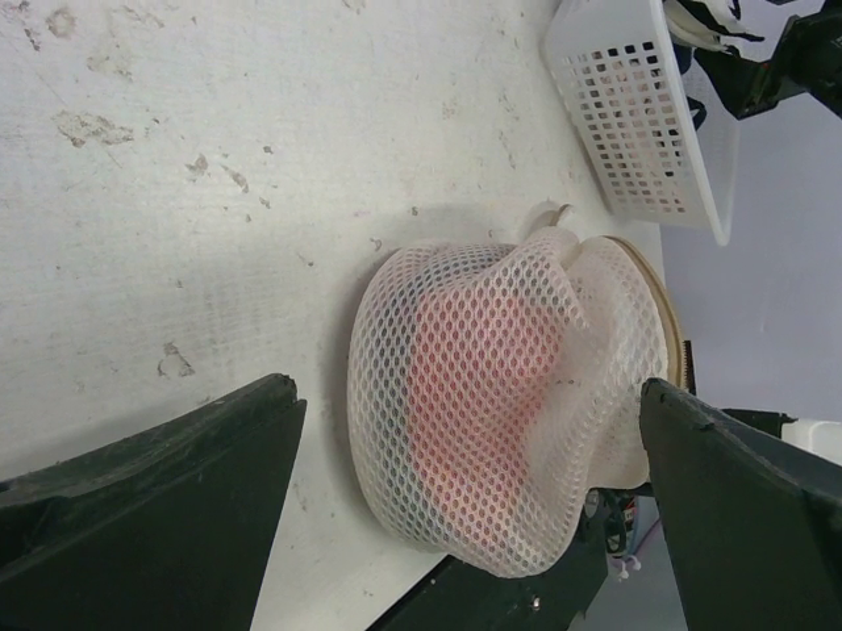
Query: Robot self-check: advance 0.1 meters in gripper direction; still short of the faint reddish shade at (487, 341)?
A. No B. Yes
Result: A
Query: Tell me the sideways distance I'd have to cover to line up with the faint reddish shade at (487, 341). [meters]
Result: 0.005 meters to the right
